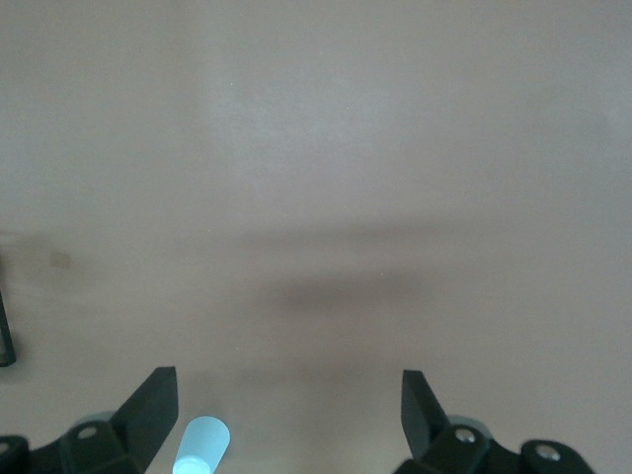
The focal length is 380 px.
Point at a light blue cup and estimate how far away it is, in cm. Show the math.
Position in the image: (200, 446)
Edge pixels: (180, 441), (223, 455)
Size in the image = sqrt((223 - 180)**2 + (455 - 441)**2) = 45 px
Real size ~ 7.0 cm
Distance from the camera = focal length * real size / size in the image = 380 * 7.0 / 45 = 59.1 cm
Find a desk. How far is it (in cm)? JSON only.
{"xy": [395, 148], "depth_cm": 55.0}
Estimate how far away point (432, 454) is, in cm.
10.0
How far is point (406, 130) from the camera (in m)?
0.55
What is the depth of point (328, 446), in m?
0.64
